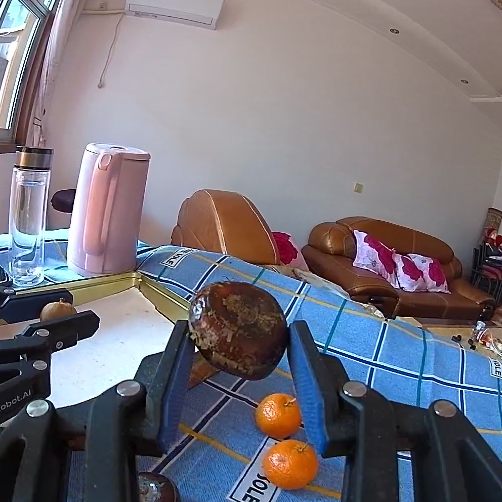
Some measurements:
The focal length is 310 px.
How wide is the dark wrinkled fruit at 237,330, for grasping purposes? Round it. 0.04 metres.
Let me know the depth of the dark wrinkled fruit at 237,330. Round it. 0.11 metres.
